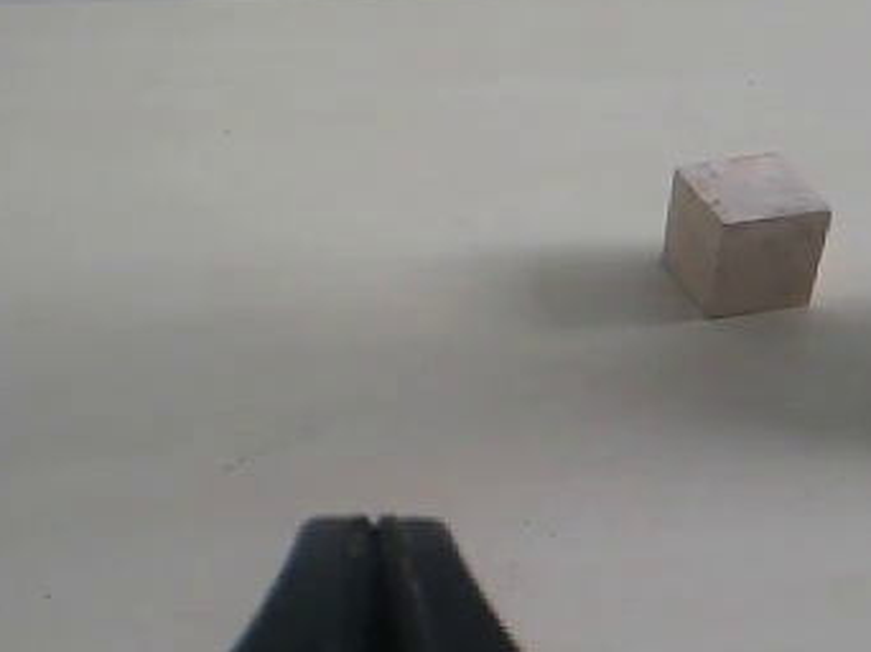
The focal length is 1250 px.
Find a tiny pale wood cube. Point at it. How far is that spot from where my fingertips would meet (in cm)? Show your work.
Where the fingertips would meet: pixel (390, 611), depth ≈ 12.0 cm
Tiny pale wood cube: pixel (747, 225), depth ≈ 41.6 cm
Forward = object depth - fingertip depth = 41.6 - 12.0 = 29.6 cm
Right of the fingertips ≈ 12.2 cm
Down from the fingertips ≈ -4.9 cm
Straight-line distance = √(forward² + right² + down²) = √(29.6² + 12.2² + (-4.9)²) = 32.4 cm
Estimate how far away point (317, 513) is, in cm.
36.3
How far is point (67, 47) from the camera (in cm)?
61.7
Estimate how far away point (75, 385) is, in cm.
41.1
